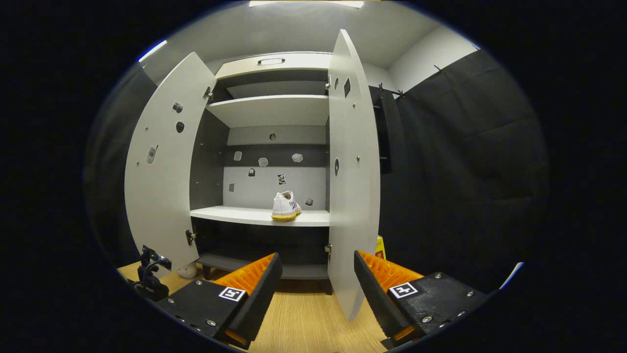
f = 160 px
> What distance is the spot at column 413, row 154 from the camera at in cm?
86.3 centimeters
> Depth reading at the spot at column 344, row 240 in cm?
25.6 centimeters
> Pick the nearer of the spot at column 274, row 216 and the spot at column 383, row 76.
the spot at column 274, row 216
> Estimate depth: the spot at column 234, row 153. Answer in cm.
69.2 centimeters
> please estimate depth for the spot at column 294, row 235
Answer in cm.
67.0 centimeters
